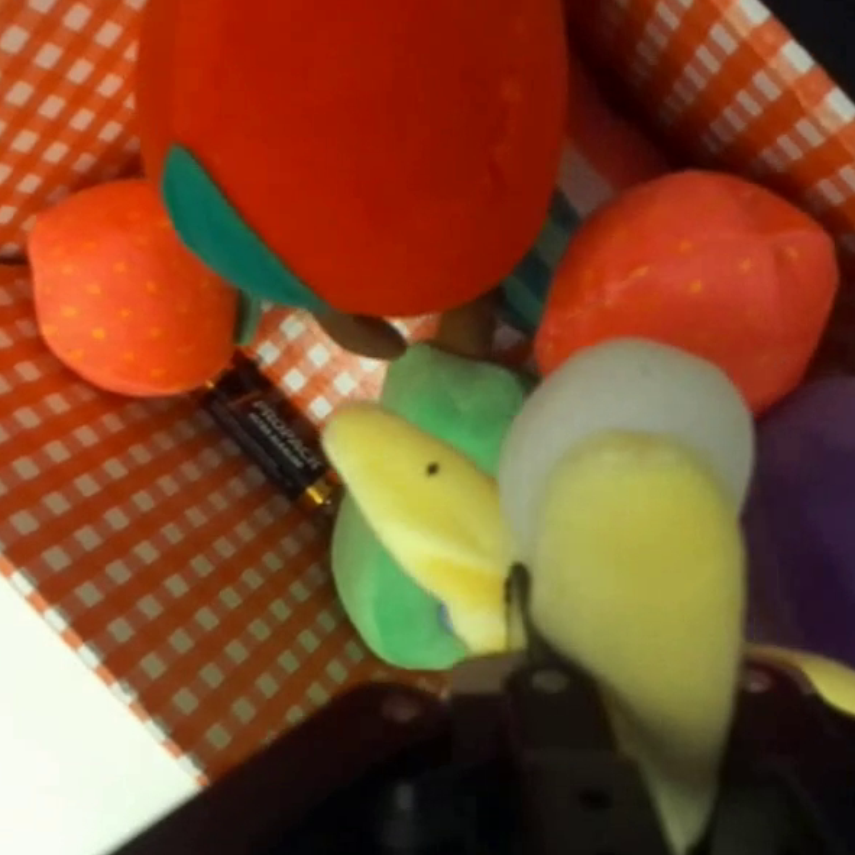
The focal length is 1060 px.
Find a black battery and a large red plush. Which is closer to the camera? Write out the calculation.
Black battery: at (274, 430), depth ≈ 30.6 cm
Large red plush: at (356, 135), depth ≈ 17.1 cm
Compare the depths: 17.1 < 30.6
Closer: large red plush
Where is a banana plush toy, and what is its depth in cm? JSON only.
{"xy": [643, 553], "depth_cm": 12.8}
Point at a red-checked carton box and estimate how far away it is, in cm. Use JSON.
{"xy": [35, 482], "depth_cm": 24.9}
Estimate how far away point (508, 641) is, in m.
0.16
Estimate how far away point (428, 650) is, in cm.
24.8
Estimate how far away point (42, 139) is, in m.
0.25
